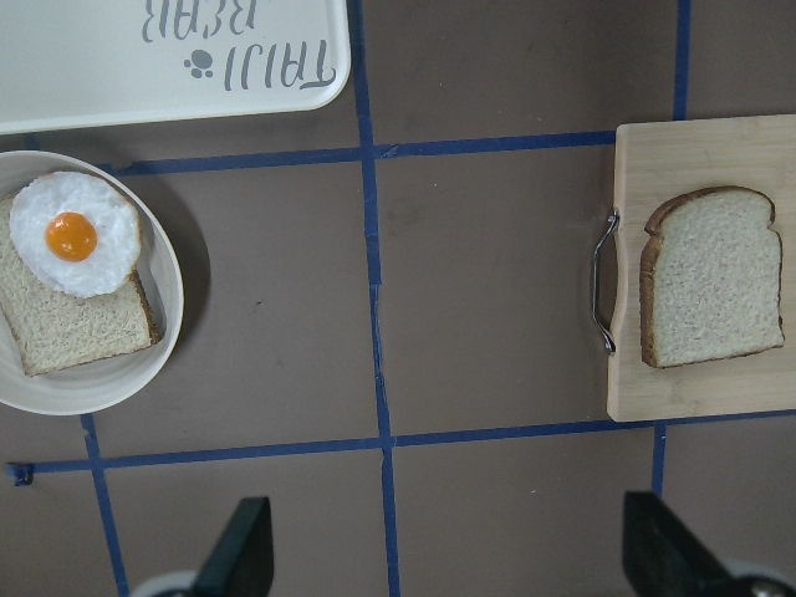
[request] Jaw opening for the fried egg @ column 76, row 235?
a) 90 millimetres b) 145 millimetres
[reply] a
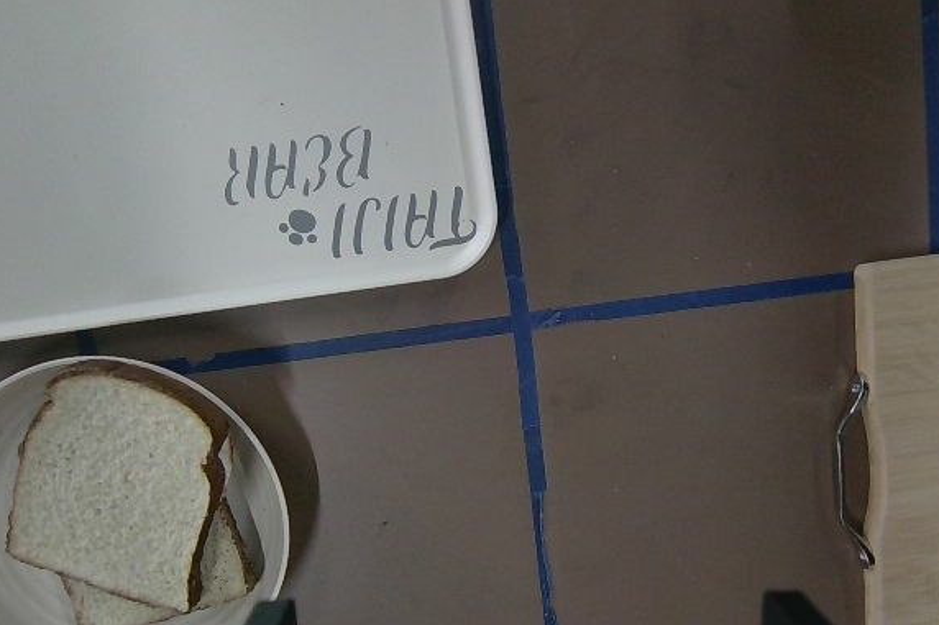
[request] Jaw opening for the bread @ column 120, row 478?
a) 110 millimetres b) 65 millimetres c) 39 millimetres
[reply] a
